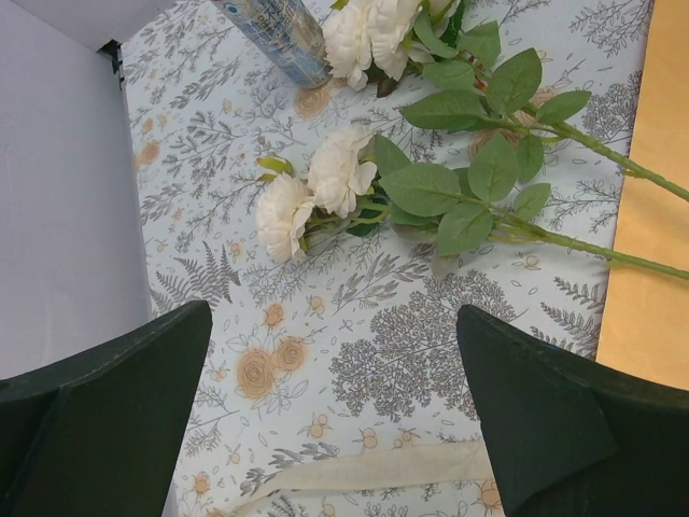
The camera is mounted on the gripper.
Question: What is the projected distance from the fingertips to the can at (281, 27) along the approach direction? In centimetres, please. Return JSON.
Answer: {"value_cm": 27.2}

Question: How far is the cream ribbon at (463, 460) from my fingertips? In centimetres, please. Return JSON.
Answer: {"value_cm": 21.0}

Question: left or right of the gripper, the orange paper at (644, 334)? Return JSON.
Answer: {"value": "right"}

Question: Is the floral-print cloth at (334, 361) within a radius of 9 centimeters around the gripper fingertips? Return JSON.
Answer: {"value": false}

